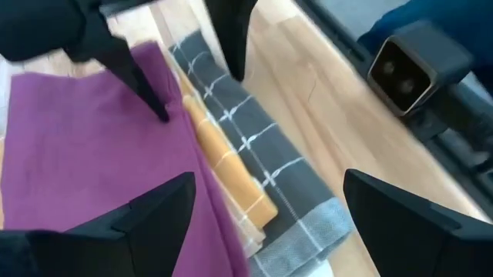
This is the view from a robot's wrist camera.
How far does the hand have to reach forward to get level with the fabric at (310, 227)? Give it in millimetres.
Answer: 21 mm.
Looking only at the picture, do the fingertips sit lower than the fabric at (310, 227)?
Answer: No.
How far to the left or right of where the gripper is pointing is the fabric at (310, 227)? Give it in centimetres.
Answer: Probably 2.6 cm right.
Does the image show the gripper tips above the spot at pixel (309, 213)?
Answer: Yes.
